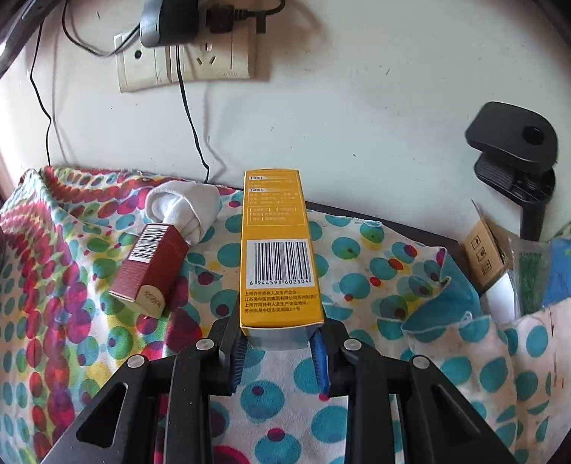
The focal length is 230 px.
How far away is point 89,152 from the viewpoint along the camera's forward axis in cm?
27.1

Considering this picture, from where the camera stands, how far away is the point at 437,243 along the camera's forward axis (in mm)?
211

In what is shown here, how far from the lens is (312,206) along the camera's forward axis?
23.6cm

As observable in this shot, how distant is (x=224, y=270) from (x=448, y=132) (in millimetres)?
226

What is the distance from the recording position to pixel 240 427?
0.307ft

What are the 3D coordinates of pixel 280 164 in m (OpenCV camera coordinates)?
(-0.005, -0.068, 0.228)

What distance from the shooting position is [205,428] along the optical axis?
44 mm

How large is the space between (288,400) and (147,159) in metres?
0.308

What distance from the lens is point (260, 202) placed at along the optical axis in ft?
0.357

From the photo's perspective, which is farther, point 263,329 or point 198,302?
point 198,302

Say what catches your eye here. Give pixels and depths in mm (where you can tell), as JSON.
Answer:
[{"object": "black clamp", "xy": [513, 151]}, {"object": "yellow box", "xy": [277, 249], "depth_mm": 93}, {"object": "small cardboard box", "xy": [483, 257]}, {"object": "dark red box", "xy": [149, 270], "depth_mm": 129}]

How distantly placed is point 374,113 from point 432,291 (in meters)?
0.157

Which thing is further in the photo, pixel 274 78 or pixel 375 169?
pixel 375 169

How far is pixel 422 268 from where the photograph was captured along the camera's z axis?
184mm

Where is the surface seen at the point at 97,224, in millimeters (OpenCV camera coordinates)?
(-209, -11, 198)

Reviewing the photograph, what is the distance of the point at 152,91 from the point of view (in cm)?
19.1

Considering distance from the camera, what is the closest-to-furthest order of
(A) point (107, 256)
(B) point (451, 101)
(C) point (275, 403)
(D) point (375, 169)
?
1. (C) point (275, 403)
2. (B) point (451, 101)
3. (A) point (107, 256)
4. (D) point (375, 169)

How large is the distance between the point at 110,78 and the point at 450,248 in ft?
1.475
